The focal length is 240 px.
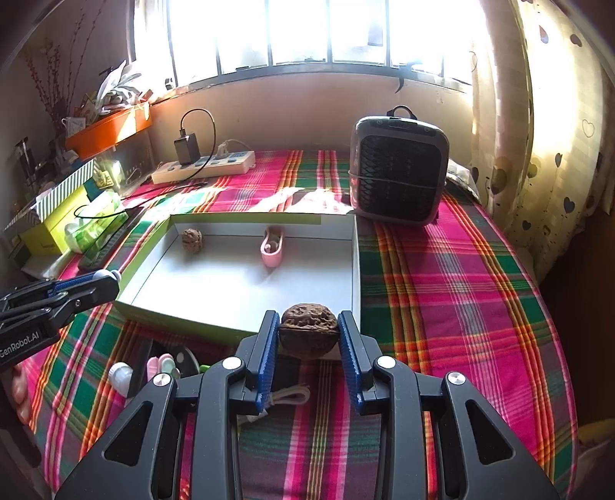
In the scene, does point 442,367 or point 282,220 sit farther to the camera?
point 282,220

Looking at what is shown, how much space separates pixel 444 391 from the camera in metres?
0.06

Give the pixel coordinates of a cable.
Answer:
(284, 396)

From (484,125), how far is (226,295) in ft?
1.77

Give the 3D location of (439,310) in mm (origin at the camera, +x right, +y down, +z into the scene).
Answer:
(127, 50, 196)

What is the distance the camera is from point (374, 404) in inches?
2.54

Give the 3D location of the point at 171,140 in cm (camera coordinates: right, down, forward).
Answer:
(-39.1, -34.4, 54.7)

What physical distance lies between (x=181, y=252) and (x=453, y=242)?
0.35 meters

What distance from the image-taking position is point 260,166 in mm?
463

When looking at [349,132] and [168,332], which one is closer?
[168,332]

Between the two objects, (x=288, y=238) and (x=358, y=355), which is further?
(x=288, y=238)

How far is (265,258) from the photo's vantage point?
0.24 metres

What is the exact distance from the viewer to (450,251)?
25.3cm

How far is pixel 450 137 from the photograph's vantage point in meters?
0.46

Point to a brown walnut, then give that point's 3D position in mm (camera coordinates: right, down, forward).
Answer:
(309, 330), at (2, 33, 106)

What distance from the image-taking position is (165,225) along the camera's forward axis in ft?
0.88

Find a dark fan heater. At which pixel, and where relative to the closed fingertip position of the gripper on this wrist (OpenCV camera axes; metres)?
(399,169), offset (0.103, -0.135, 0.107)

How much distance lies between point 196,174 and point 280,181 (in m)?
0.20

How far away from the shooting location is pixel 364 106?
1.504 ft

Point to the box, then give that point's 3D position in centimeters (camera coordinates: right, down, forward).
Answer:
(215, 284), at (-9.4, 2.7, 23.3)

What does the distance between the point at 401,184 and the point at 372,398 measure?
9.36 inches
